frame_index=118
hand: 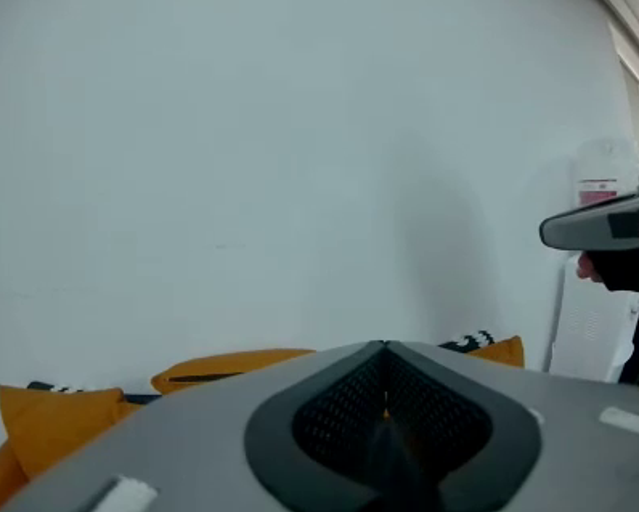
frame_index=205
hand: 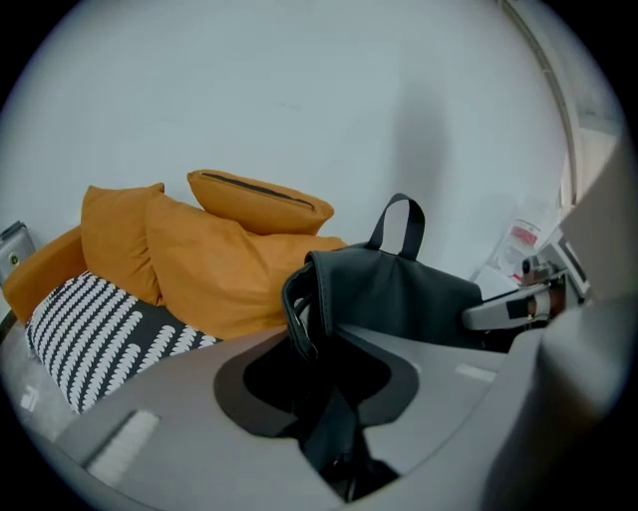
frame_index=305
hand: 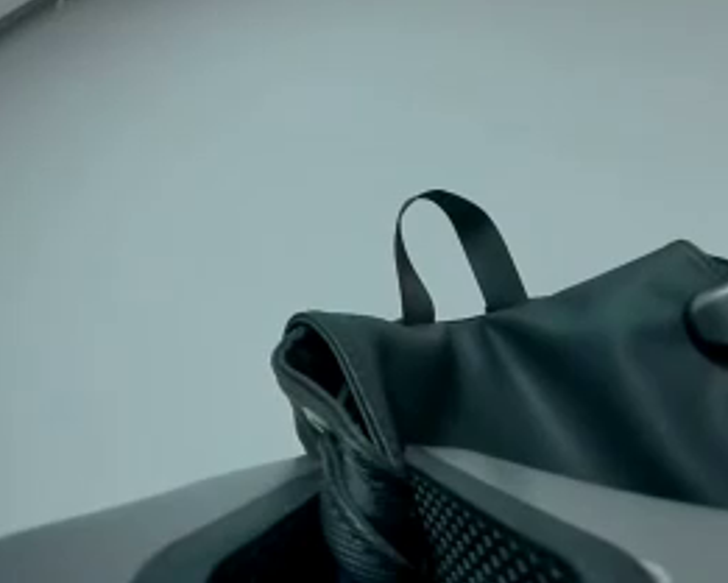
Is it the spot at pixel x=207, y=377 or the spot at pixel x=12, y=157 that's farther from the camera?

spot at pixel x=12, y=157

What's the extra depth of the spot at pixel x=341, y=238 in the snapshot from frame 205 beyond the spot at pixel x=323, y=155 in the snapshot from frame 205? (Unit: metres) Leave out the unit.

0.130

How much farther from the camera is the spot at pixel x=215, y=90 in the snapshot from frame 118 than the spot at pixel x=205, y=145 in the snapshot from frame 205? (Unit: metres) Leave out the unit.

0.162

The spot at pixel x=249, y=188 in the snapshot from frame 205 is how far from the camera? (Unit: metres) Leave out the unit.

0.318

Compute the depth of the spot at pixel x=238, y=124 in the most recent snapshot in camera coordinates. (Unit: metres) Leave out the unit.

1.067

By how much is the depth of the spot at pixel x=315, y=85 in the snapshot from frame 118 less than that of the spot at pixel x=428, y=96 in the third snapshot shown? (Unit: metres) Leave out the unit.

0.460

